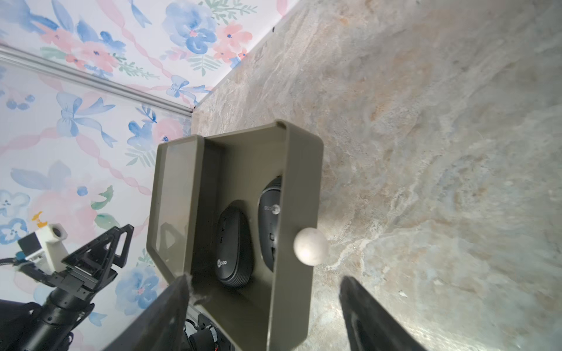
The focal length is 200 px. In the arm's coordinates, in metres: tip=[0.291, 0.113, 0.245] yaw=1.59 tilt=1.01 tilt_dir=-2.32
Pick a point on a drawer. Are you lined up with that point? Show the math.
Drawer: pixel (303, 182)
Going straight down, the gripper lands at: (411, 241)
Gap right in the picture ~ -0.036 m
Gap up in the picture ~ 0.058 m
Picture right, in the arm's axes = (cos(yaw), sin(yaw)) = (cos(1.59), sin(1.59)) = (-0.019, 1.000)
Picture up, in the arm's axes = (-sin(yaw), cos(yaw)) = (-1.000, -0.019)
Move = gap right * picture right + gap up * picture up = -0.036 * (-0.019, 1.000) + 0.058 * (-1.000, -0.019) = (-0.057, -0.037) m
New position = tip + move = (0.291, 0.113) + (-0.057, -0.037) = (0.234, 0.076) m
Distance to move = sqrt((-0.057)**2 + (-0.037)**2) = 0.068 m
Lined up (within 0.02 m)? 0.068 >= 0.02, so no
